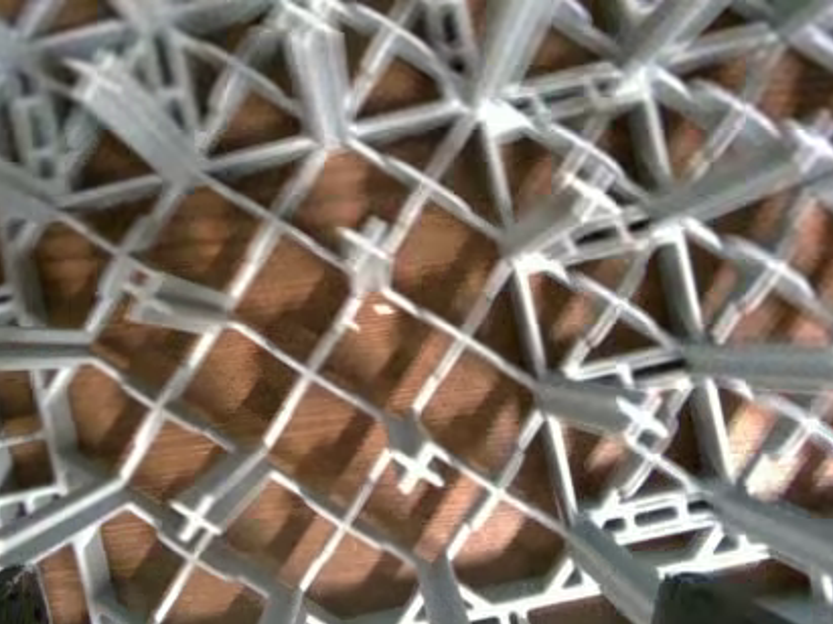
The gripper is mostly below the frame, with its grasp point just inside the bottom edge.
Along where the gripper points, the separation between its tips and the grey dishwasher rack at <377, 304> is 15.9 centimetres.
